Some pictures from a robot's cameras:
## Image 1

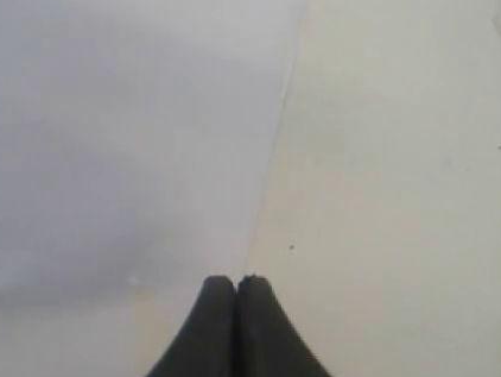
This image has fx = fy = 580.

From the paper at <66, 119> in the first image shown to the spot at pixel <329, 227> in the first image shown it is 0.077 m.
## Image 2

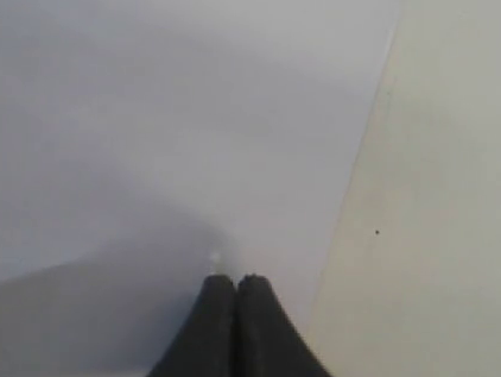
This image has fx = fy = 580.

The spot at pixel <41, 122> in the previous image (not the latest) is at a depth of 0.129 m.
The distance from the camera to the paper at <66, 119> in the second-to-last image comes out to 0.132 m.
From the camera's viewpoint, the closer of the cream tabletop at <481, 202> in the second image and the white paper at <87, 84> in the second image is the white paper.
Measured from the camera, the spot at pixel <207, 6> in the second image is 0.122 m away.
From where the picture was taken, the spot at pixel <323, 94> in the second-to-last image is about 0.166 m away.
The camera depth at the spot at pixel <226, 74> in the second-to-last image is 0.151 m.
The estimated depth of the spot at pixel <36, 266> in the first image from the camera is 0.128 m.
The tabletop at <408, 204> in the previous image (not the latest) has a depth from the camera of 0.179 m.
